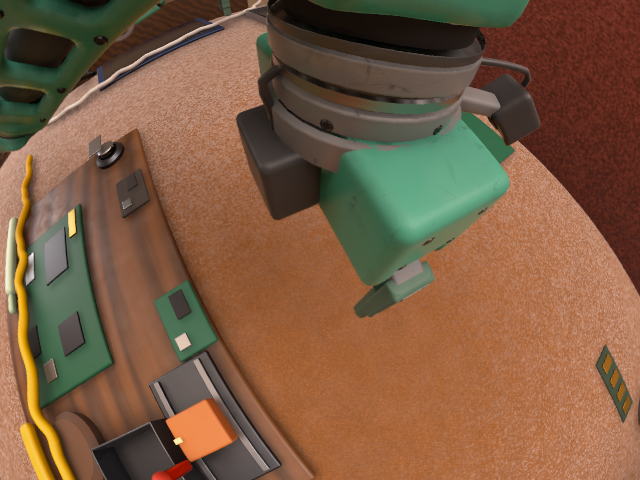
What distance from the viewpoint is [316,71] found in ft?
0.179

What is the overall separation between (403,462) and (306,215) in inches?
13.01

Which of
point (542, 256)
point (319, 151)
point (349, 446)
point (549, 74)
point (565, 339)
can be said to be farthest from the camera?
point (549, 74)

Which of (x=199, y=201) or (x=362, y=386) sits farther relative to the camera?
(x=199, y=201)

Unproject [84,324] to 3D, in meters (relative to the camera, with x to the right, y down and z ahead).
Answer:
(-0.320, 0.115, 0.267)

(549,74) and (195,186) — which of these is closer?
(195,186)

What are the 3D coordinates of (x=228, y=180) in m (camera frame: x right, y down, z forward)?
(-0.138, -0.090, 0.394)

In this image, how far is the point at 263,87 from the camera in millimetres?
68

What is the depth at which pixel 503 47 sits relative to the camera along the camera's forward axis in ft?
1.777

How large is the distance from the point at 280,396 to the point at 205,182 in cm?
31.7

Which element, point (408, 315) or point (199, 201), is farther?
point (199, 201)

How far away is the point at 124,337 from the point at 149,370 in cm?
5.7

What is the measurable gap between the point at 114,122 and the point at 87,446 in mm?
646

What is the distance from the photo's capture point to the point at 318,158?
3.07 inches

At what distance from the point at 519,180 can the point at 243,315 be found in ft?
1.660

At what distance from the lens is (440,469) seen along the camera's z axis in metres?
0.218

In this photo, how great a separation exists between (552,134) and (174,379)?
3.331 ft

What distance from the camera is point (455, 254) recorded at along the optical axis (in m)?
0.341

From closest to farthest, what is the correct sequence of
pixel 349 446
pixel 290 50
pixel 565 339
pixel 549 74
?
pixel 290 50
pixel 349 446
pixel 565 339
pixel 549 74

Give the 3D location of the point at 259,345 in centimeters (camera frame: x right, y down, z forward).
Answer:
(-6.8, 11.8, 29.0)

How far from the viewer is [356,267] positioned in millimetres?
104

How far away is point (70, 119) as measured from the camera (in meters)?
0.526

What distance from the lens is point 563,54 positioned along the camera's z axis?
39.8cm
